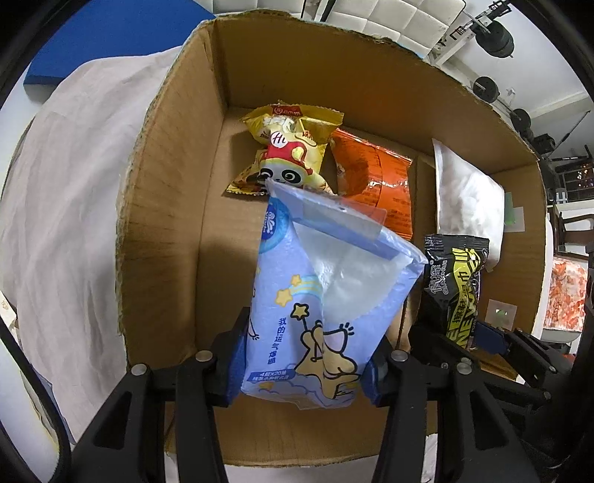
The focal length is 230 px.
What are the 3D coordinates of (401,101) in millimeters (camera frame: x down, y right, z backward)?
(-119, 82, -138)

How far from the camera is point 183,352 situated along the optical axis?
14.3 centimetres

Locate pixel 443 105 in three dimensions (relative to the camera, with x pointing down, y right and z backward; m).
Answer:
(-0.116, 0.115, -0.125)

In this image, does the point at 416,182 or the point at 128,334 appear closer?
the point at 128,334

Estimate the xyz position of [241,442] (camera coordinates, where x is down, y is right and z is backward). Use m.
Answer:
(0.184, -0.055, -0.156)

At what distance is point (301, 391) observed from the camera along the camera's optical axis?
0.096m

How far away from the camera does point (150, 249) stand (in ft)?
0.302

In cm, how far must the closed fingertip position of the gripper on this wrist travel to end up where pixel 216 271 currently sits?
8.1

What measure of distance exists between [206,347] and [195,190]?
0.422ft

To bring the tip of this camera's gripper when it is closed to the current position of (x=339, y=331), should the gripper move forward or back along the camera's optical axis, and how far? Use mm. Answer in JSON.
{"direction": "back", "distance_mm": 51}

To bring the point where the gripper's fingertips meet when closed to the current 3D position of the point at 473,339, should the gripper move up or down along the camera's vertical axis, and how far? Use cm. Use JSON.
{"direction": "down", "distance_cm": 3.3}

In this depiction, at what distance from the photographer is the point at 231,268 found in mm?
177

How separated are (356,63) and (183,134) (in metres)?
0.118

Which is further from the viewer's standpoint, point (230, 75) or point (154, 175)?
point (230, 75)

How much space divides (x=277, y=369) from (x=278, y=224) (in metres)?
0.062

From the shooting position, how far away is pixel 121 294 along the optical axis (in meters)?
0.071

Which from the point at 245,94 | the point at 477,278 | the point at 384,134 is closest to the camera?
the point at 477,278

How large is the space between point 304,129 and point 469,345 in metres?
0.199

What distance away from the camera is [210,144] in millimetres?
150

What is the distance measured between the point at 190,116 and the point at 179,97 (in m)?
0.021

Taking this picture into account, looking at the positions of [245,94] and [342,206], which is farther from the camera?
[245,94]

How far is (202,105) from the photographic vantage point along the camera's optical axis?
114mm

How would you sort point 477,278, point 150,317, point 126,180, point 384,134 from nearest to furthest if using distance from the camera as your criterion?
point 126,180 → point 150,317 → point 477,278 → point 384,134

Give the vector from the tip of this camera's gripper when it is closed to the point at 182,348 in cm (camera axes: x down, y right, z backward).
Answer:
(3.6, -8.5, -0.9)

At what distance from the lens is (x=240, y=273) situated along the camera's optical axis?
17.8cm

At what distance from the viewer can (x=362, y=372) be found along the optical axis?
0.270 ft

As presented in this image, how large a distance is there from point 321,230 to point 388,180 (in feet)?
0.327
